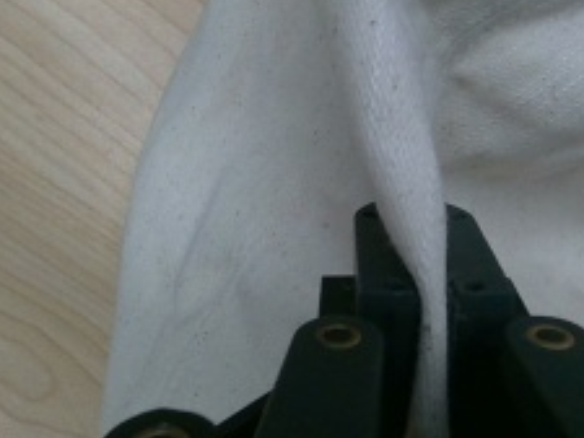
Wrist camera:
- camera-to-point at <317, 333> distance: 73 mm.
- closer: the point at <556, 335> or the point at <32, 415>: The point at <556, 335>.
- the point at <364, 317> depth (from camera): 79 mm.
